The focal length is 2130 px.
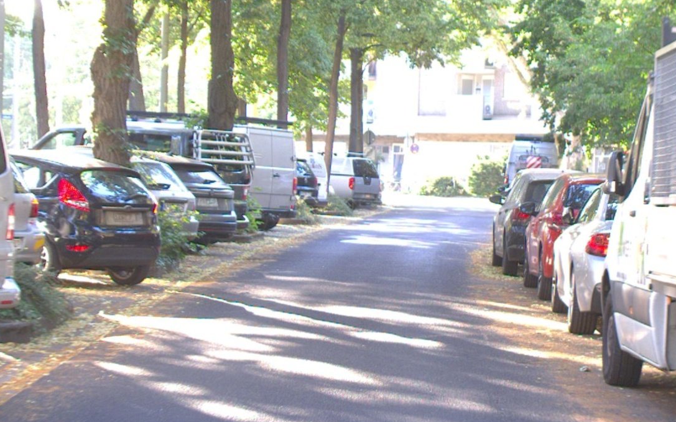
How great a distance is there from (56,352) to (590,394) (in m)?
4.26

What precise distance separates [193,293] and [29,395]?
10.4 metres

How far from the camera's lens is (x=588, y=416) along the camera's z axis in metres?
13.1

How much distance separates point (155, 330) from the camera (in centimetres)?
1847

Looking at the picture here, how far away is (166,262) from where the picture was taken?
24.0 metres

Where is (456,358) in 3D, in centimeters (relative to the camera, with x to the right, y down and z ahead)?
(92, 114, 1666)

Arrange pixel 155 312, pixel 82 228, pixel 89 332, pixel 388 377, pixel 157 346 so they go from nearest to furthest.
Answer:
pixel 388 377, pixel 157 346, pixel 89 332, pixel 155 312, pixel 82 228

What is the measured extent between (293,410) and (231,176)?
20588 millimetres

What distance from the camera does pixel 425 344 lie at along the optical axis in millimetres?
17817

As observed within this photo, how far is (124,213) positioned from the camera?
76.8 feet

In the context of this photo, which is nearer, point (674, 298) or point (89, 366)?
point (674, 298)

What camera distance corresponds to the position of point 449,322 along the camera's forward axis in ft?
66.7

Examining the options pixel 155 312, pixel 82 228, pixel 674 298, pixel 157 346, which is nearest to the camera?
pixel 674 298

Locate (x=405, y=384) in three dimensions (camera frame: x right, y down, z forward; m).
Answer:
(0.47, 1.20, 14.85)

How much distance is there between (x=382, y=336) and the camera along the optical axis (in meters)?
18.4

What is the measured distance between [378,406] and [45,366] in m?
3.05

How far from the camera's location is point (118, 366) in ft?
50.4

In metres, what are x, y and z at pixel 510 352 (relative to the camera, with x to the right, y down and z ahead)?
(1.41, 1.14, 17.42)

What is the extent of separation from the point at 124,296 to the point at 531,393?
29.2 feet

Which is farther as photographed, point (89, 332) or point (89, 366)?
point (89, 332)

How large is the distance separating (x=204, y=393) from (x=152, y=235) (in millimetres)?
10027

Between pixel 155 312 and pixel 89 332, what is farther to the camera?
pixel 155 312

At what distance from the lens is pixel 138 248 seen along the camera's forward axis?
931 inches
